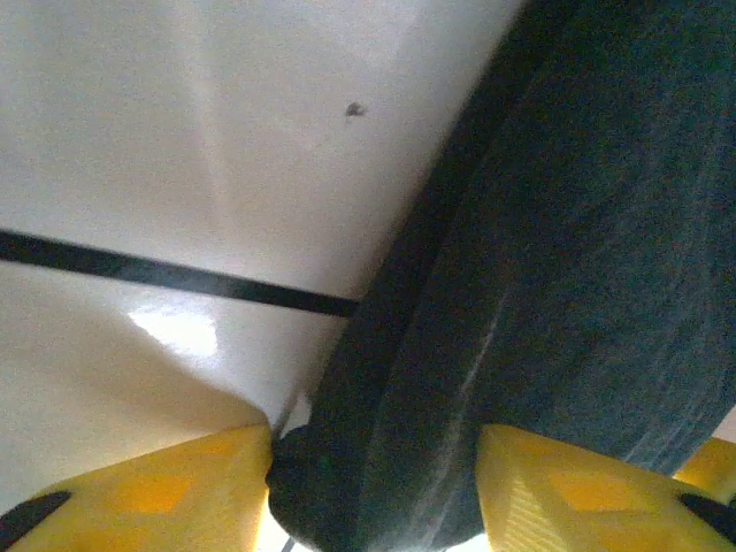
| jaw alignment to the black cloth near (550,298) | Right: 39 mm and up: 24 mm. |
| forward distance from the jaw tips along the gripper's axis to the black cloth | 20 mm. |
